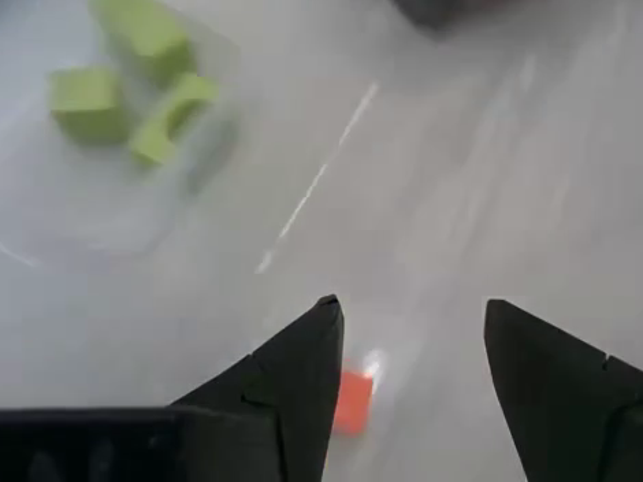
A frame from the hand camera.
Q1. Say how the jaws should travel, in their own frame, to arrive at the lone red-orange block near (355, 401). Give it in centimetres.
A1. left by 2.1, then down by 9.7, then forward by 8.5

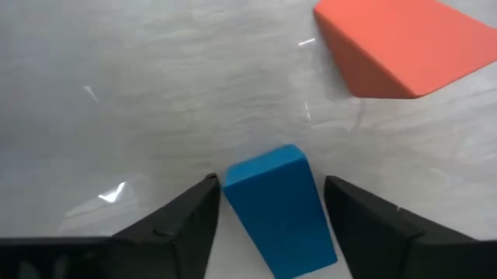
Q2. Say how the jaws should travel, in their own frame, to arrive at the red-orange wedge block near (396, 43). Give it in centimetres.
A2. right by 3.3, then up by 5.8, then back by 1.8

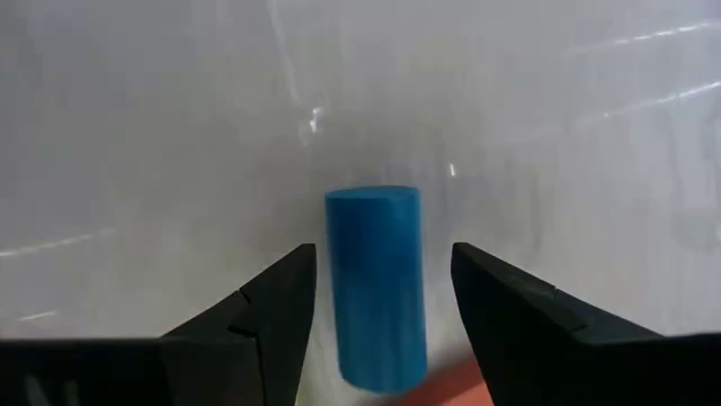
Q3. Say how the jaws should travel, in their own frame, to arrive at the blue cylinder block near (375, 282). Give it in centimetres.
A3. left by 0.5, then down by 0.4, then back by 0.4

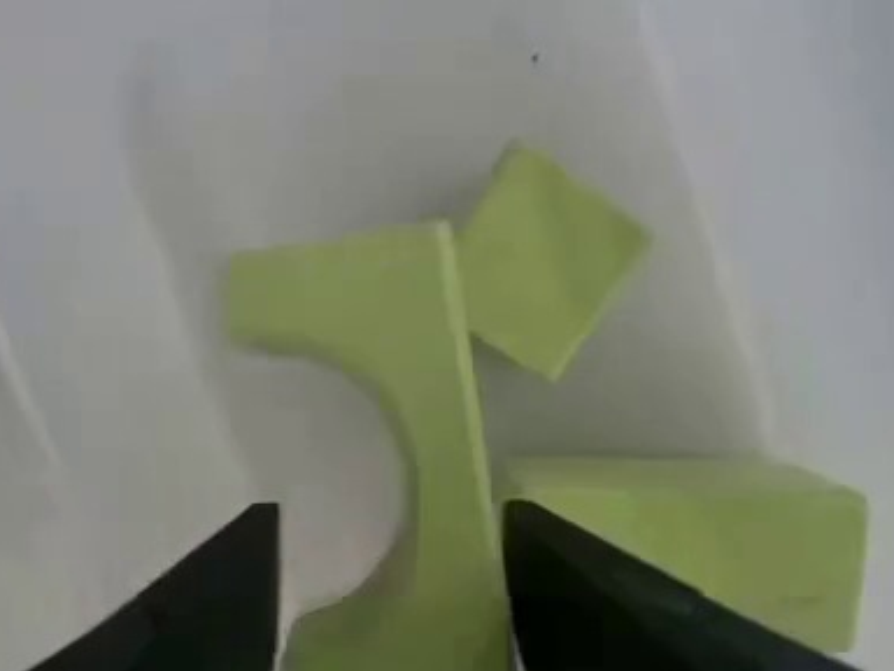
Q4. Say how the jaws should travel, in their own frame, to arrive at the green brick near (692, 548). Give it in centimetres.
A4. right by 5.3, then down by 1.4, then forward by 2.3

